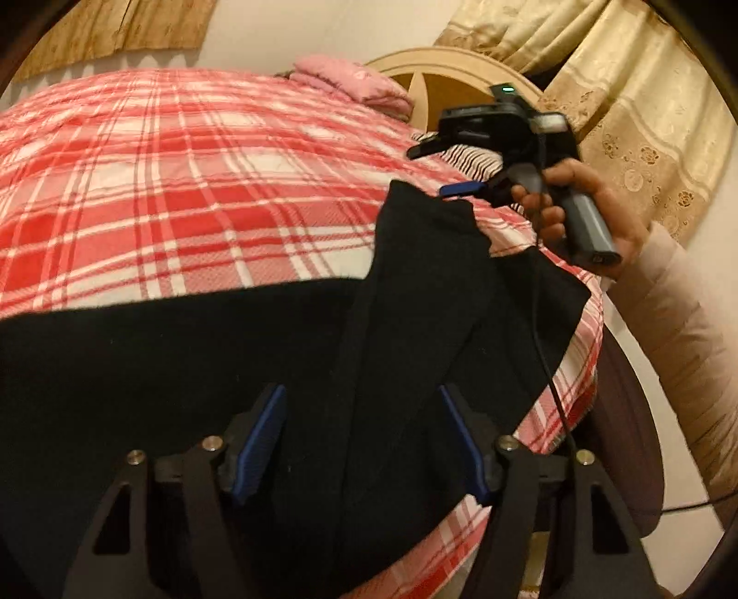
<question>Can you tell how far the black pants at x=438, y=300 is from the camera?
a: 11.6cm
b: 6.4cm
c: 38.3cm
d: 21.1cm</question>
<answer>d</answer>
<question>I want to know how far the folded pink quilt at x=354, y=83 is from the camera.
a: 42.3cm
b: 88.3cm</question>
<answer>b</answer>
<question>What's the spatial distance between the folded pink quilt at x=354, y=83 and the black pants at x=438, y=300?
a: 116.2cm
b: 82.8cm</question>
<answer>a</answer>
<question>Which one's nearer, point x=343, y=258 or point x=230, y=120?
a: point x=343, y=258
b: point x=230, y=120</question>
<answer>a</answer>
<question>How far off is point x=402, y=274 from whoever took this picture?
a: 44.8cm
b: 21.2cm
c: 199.6cm
d: 94.5cm</question>
<answer>b</answer>
<question>Which sits closer to the camera, point x=132, y=191 or point x=176, y=181, in this frame?
a: point x=132, y=191
b: point x=176, y=181</question>
<answer>a</answer>
<question>So how far away from us is point x=461, y=91 in this picture?
a: 148.8cm
b: 93.1cm</question>
<answer>b</answer>
